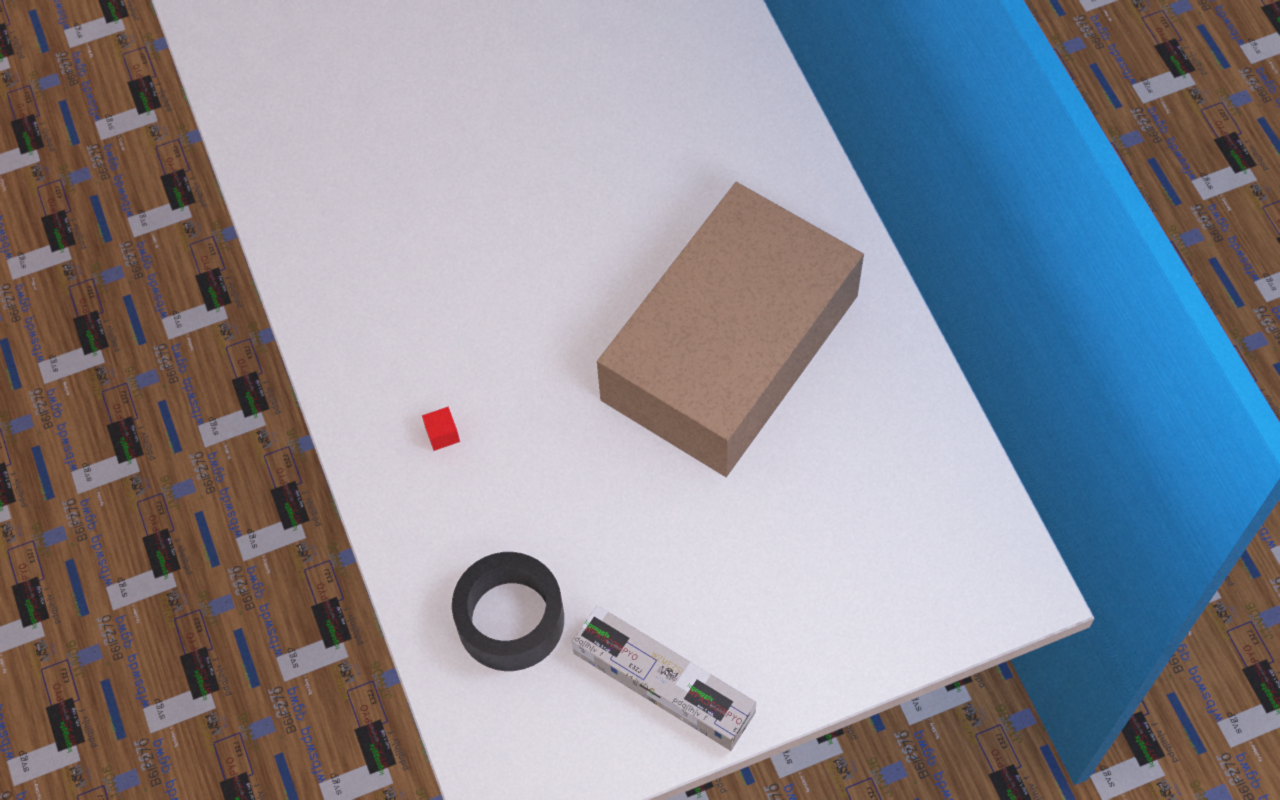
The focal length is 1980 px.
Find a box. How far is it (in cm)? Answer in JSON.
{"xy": [664, 677], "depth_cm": 188.7}
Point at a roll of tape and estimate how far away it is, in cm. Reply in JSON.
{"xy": [495, 576], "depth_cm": 194.8}
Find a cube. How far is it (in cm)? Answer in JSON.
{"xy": [441, 428], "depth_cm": 201.7}
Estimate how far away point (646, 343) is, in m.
1.982
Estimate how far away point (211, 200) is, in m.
3.090
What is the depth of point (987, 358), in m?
2.365
